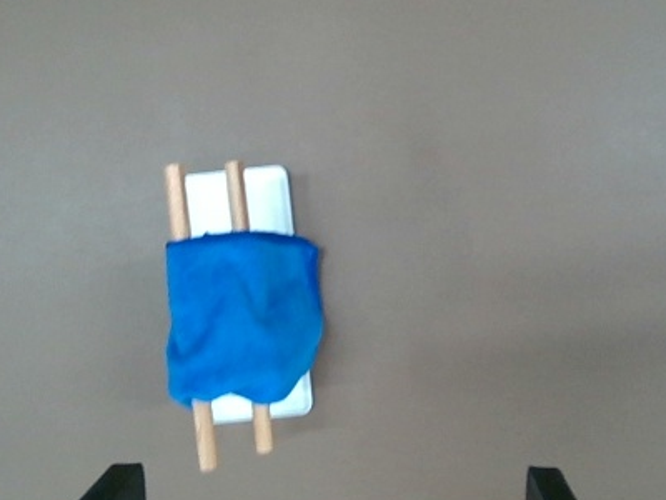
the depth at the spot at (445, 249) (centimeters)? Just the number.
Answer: 62.6
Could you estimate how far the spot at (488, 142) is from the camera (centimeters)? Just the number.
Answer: 62.0
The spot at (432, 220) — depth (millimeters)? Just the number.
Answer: 626
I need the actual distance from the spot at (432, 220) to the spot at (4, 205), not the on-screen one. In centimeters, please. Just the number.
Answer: 41.9
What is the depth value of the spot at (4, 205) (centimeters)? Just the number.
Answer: 65.2
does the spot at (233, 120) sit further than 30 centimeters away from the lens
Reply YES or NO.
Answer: YES
